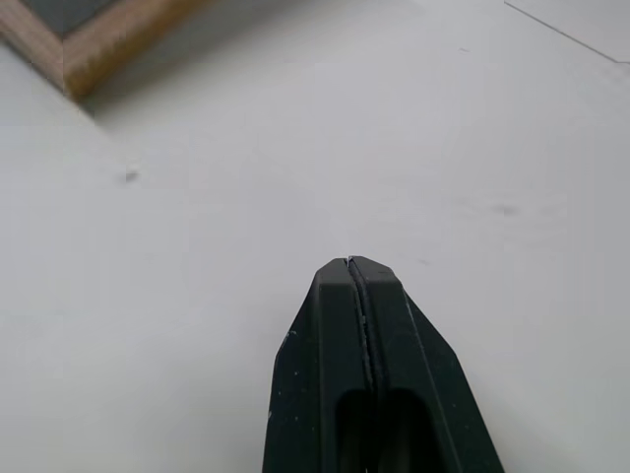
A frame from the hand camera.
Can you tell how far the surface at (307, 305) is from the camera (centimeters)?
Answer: Approximately 7.3cm.
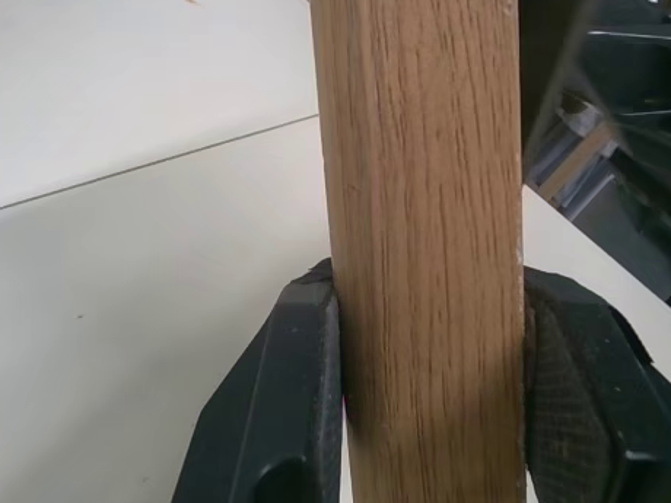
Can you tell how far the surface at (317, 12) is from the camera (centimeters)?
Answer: Approximately 8.6cm.
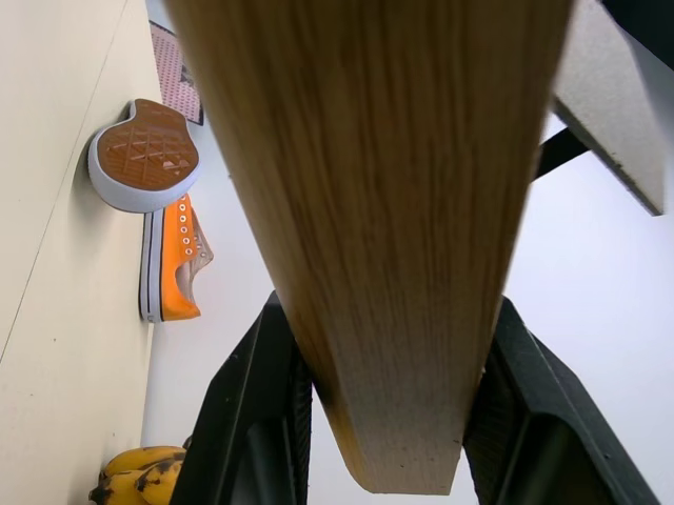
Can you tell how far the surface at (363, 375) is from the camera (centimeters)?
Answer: Approximately 6.3cm.
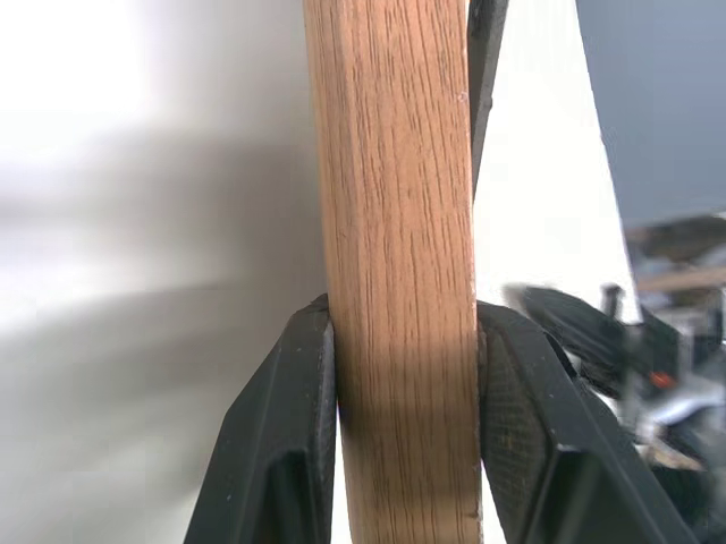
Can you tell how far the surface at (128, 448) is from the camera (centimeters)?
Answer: Approximately 10.2cm.
